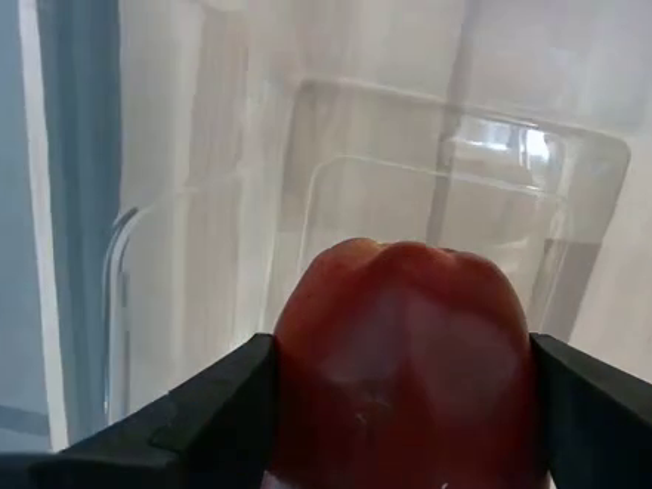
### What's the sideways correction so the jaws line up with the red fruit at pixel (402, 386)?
Left: 2 millimeters.

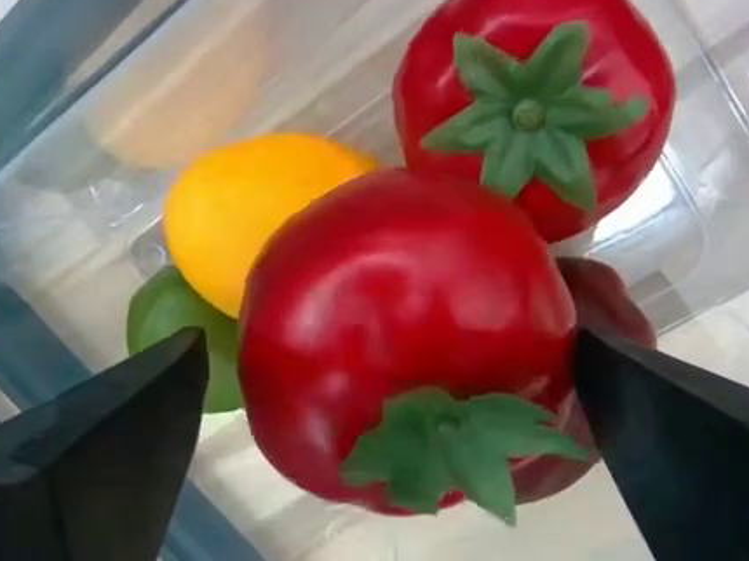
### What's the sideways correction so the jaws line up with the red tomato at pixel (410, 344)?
Right: 1 millimeter.

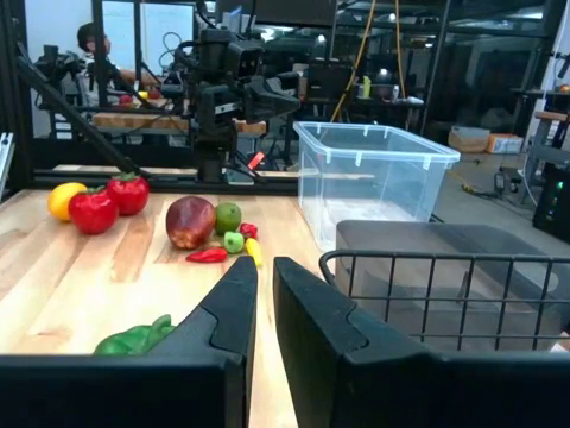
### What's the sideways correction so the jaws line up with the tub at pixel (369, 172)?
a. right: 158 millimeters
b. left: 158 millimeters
a

